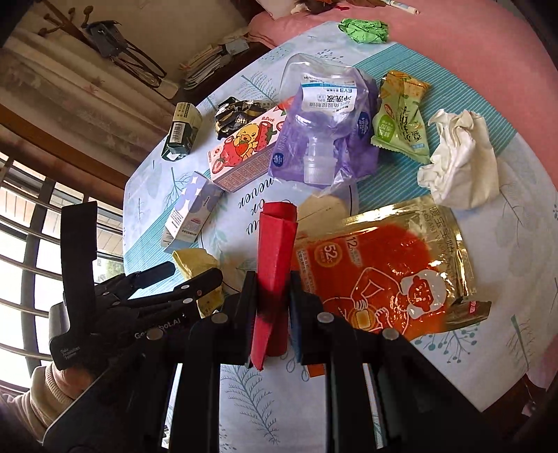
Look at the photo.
(1) camera to point <300, 75> distance pls
[centimetres] Digits only.
Solution: 15.1
(2) Work out how far point <273, 84> is from the camera's viewpoint. [centimetres] Digits only.
Solution: 30.8
(3) Determine whether point <327, 154> is positioned farther from the camera than point <196, 329>.
Solution: yes
(4) Any idea how far point <327, 154> is from point <325, 223>, in centimetres? Digits only.
Solution: 5.7
(5) the depth at point <325, 223>, in centimetres? Digits only.
Solution: 17.1
